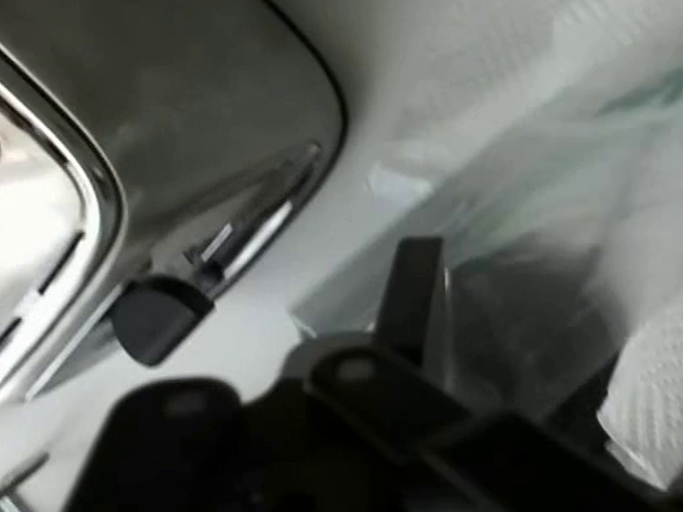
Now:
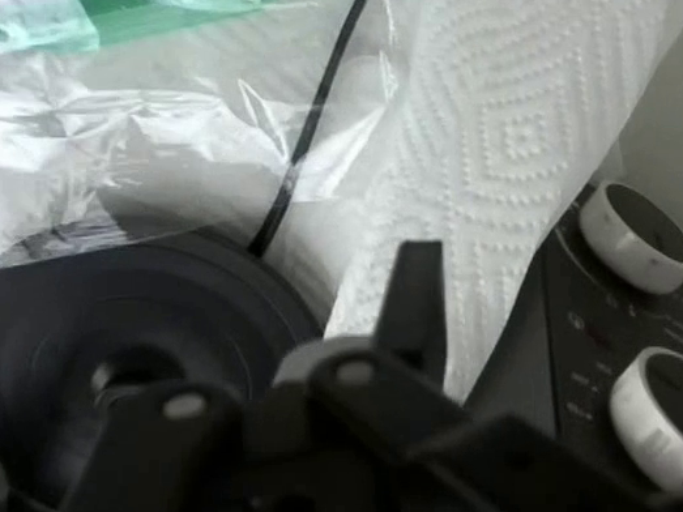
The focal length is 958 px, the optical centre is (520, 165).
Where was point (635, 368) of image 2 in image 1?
out of view
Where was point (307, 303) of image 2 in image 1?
[607, 326]
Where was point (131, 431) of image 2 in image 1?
on the gripper
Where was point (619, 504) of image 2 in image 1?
on the gripper
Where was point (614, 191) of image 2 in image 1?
out of view
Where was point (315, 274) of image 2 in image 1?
[620, 314]
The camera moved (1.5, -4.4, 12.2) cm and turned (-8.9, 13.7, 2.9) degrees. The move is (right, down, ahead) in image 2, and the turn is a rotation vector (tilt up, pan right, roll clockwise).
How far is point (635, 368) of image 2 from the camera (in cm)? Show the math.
In image 1: out of view, so can't triangulate
Depth ≈ 24.0 cm
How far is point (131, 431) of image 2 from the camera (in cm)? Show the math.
In image 1: it moves with the camera, so can't triangulate
Depth ≈ 10.4 cm
